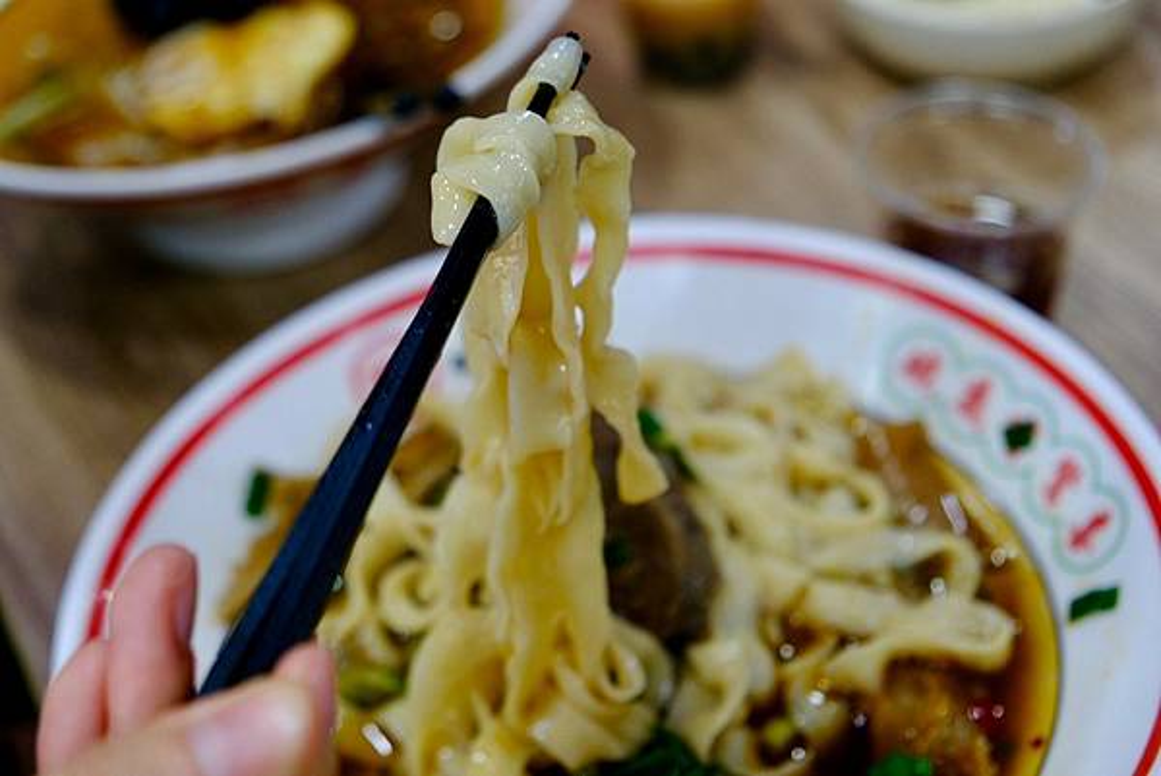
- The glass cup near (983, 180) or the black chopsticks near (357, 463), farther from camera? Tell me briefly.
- The glass cup, it's more distant.
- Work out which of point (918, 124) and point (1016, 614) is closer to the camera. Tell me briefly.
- point (1016, 614)
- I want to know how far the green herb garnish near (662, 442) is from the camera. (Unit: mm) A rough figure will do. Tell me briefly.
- The depth is 533 millimetres.
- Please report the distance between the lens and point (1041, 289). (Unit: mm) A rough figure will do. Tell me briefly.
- The camera is 588 millimetres from point (1041, 289).
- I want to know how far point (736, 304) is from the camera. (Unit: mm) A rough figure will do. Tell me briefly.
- Approximately 570 millimetres.
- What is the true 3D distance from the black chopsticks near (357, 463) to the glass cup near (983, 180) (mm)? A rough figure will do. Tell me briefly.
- About 322 millimetres.
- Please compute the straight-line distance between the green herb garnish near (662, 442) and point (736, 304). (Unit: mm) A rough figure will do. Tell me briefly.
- That's roughly 56 millimetres.
